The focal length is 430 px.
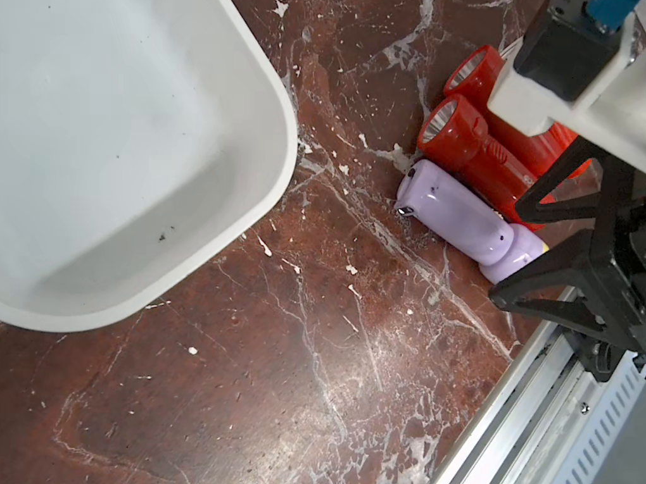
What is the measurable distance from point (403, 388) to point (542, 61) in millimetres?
209

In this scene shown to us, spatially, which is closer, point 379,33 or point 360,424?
point 360,424

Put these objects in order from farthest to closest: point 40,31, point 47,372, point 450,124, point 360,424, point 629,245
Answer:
point 450,124 > point 360,424 > point 40,31 > point 47,372 > point 629,245

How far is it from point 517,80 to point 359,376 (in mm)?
190

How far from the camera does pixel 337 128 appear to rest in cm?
31.6

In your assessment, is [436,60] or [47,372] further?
[436,60]

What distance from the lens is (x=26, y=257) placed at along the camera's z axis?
0.221 metres

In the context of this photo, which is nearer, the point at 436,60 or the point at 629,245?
the point at 629,245

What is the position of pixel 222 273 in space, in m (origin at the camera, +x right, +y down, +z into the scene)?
(-0.061, 0.019, 0.263)

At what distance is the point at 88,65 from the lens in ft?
0.825

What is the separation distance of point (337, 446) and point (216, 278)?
0.130 m

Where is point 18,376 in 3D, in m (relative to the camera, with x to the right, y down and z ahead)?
(-0.153, 0.064, 0.212)

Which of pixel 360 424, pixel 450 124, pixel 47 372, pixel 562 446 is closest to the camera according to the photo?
pixel 47 372

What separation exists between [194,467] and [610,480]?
14.60 inches

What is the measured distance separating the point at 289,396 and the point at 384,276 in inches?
4.13

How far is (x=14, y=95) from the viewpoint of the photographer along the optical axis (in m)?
0.234

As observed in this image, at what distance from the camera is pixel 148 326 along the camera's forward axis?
0.240 meters

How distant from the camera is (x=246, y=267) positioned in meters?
0.270

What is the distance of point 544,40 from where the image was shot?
17.5cm

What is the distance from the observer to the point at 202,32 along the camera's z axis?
0.857ft

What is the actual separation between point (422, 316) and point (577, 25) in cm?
19.8

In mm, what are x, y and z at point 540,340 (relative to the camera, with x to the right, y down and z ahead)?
(190, 82, 362)

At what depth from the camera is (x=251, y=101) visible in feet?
0.835
